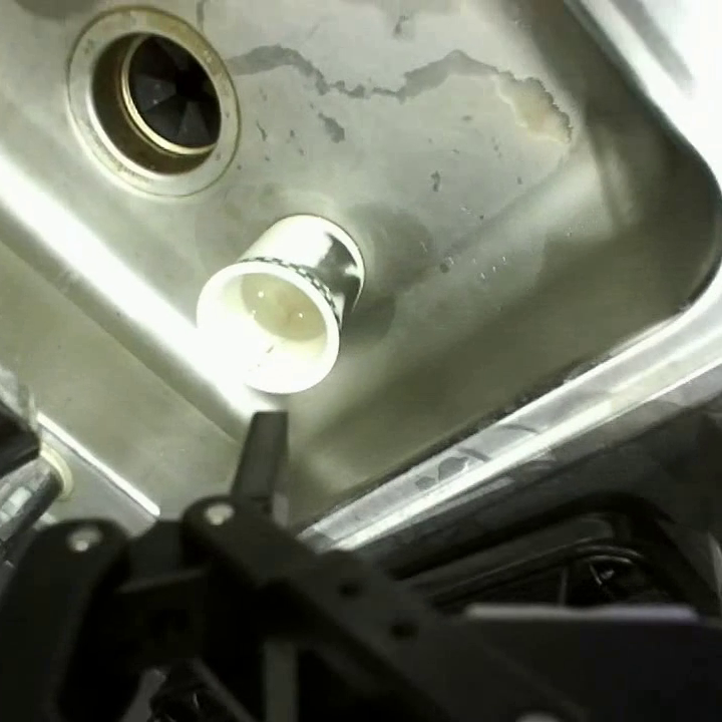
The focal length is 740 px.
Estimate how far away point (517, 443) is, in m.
0.369
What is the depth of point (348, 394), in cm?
51.0
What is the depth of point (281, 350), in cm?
44.5
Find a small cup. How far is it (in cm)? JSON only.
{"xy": [277, 299], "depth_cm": 43.3}
